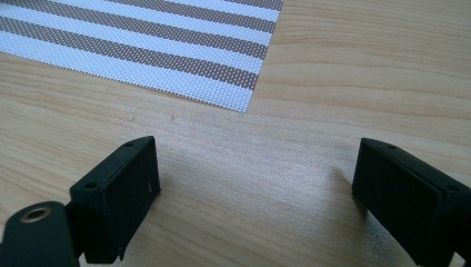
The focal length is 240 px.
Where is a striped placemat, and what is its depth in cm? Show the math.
Location: (183, 47)
Opposite edges: (19, 56), (263, 56)
Apparent size = 263 − 19 = 244 px
True size ≈ 13.9 cm
Distance = focal length × true size / apparent size = 240 × 13.9 / 244 = 13.7 cm
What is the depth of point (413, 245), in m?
0.059
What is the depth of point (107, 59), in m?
0.135
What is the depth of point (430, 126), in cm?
11.6
